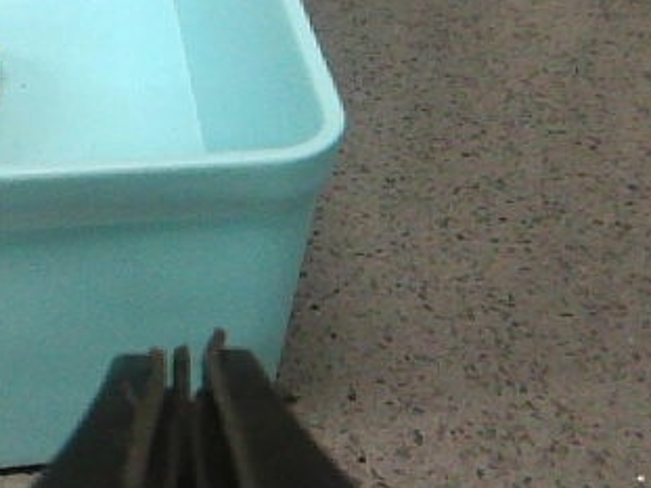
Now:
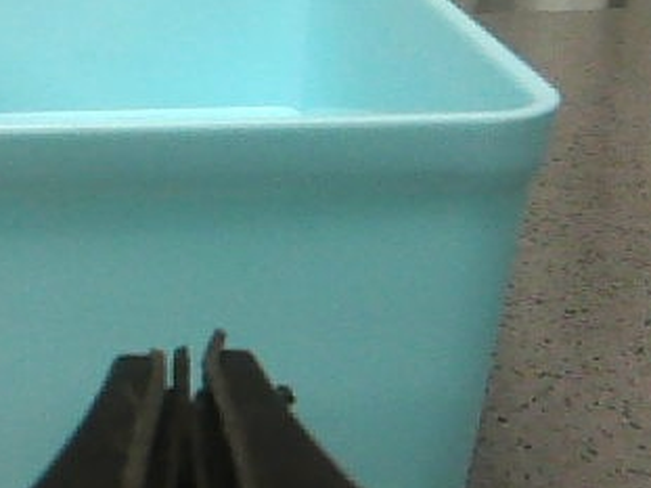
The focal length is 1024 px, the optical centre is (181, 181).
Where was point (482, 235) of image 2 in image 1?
[274, 243]
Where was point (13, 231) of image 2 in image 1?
out of view
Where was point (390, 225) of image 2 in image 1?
[191, 241]
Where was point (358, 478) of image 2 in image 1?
hidden
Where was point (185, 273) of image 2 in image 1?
[5, 285]
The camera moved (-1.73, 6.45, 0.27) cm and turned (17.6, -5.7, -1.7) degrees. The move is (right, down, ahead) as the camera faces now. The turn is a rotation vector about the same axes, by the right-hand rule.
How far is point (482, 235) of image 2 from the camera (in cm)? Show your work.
Match in image 1: (274, 243)
Lens distortion: small
With the camera's turn undone = (274, 243) rotated by (-17.6, 5.7, 1.7) degrees = (382, 584)
Parallax in y = 584 − 235 = 349 px
Pixels from centre = 584 − 181 = 403 px
Depth = (focal length × move down − pixels from centre × move ahead) ÷ parallax = (1024 × 6.45 − 403 × 0.27) ÷ 349 = (6604.8 − 108.81) ÷ 349 = 6495.99 ÷ 349 = 18.6 cm
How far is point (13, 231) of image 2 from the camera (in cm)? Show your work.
Match in image 1: out of view, so can't triangulate
Estimated depth ≈ 18.5 cm
